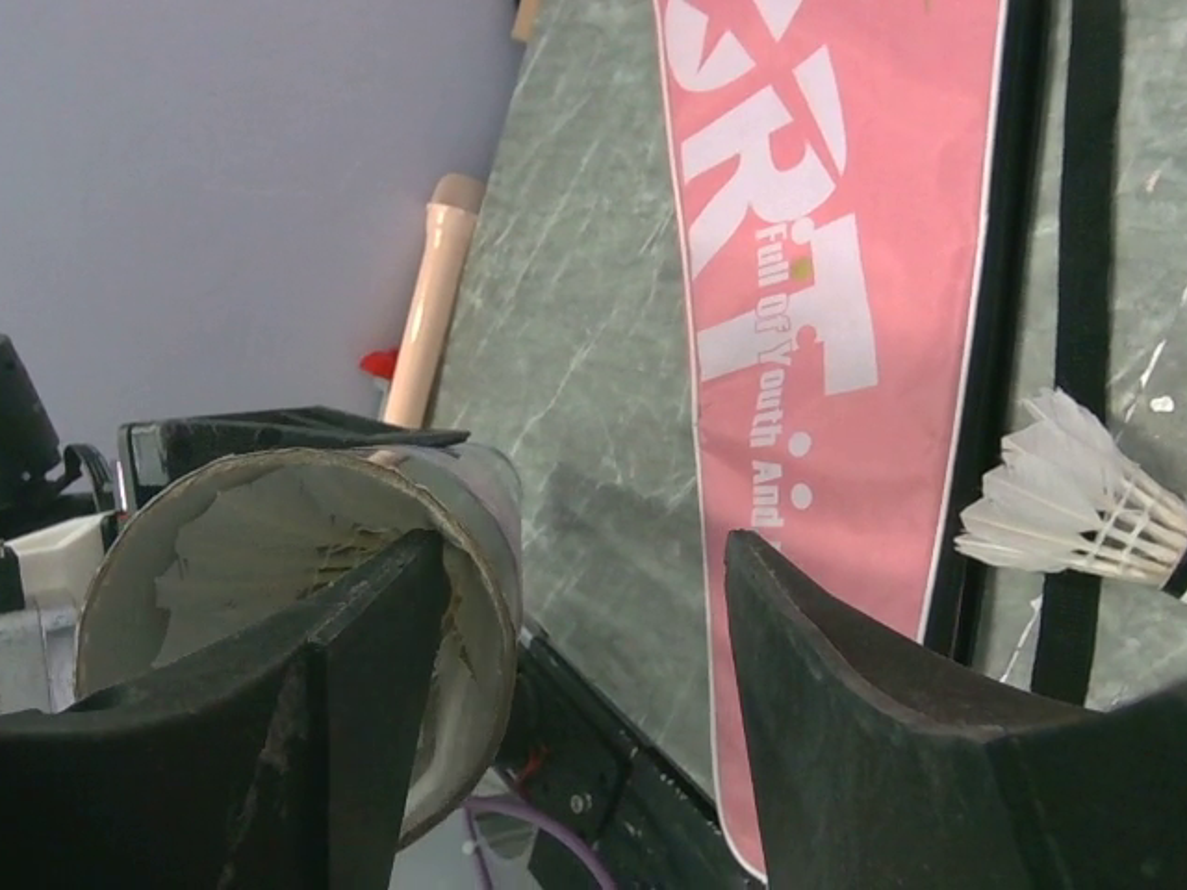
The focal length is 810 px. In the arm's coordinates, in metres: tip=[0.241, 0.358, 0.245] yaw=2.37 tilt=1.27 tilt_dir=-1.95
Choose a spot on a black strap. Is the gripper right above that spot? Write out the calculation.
Black strap: at (1067, 629)
Spot straight below the gripper: (1036, 576)
Gap right in the image ≈ -0.007 m, ignoring height (the point only appears right of the landing spot because of the viewpoint)
Gap up in the image ≈ -0.018 m
Image right, in the arm's axes = (cos(yaw), sin(yaw)) = (cos(2.37), sin(2.37)) = (-0.717, 0.697)
Image up, in the arm's axes = (-sin(yaw), cos(yaw)) = (-0.697, -0.717)
Move = gap right × image right + gap up × image up = -0.007 × (-0.717, 0.697) + (-0.018) × (-0.697, -0.717) = (0.018, 0.008) m
Goal = tip + move = (0.241, 0.358) + (0.018, 0.008) = (0.259, 0.366) m
Length of the move = √(0.018² + 0.008²) = 0.01970 m
Lined up (within 0.02 m)? 0.01970 < 0.02, so yes
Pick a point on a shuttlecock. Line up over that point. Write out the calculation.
Shuttlecock: at (1072, 510)
Spot straight below the gripper: (1036, 576)
Gap right in the image ≈ 0.017 m
Gap up in the image ≈ 0.020 m
Image right, in the arm's axes = (cos(yaw), sin(yaw)) = (cos(2.37), sin(2.37)) = (-0.717, 0.697)
Image up, in the arm's axes = (-sin(yaw), cos(yaw)) = (-0.697, -0.717)
Move = gap right × image right + gap up × image up = 0.017 × (-0.717, 0.697) + 0.020 × (-0.697, -0.717) = (-0.026, -0.002) m
Goal = tip + move = (0.241, 0.358) + (-0.026, -0.002) = (0.215, 0.356) m
Length of the move = √((-0.026)² + (-0.002)²) = 0.026 m
Lined up already (within 0.02 m)? 0.026 ≥ 0.02, so no
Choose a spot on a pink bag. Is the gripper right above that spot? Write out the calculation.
Pink bag: at (828, 91)
Spot straight below the gripper: (1036, 576)
Gap right in the image ≈ -0.079 m
Gap up in the image ≈ 0.234 m
Image right, in the arm's axes = (cos(yaw), sin(yaw)) = (cos(2.37), sin(2.37)) = (-0.717, 0.697)
Image up, in the arm's axes = (-sin(yaw), cos(yaw)) = (-0.697, -0.717)
Move = gap right × image right + gap up × image up = -0.079 × (-0.717, 0.697) + 0.234 × (-0.697, -0.717) = (-0.106, -0.223) m
Goal = tip + move = (0.241, 0.358) + (-0.106, -0.223) = (0.135, 0.135) m
Length of the move = √((-0.106)² + (-0.223)²) = 0.247 m
Lined up (within 0.02 m)? 0.247 ≥ 0.02, so no
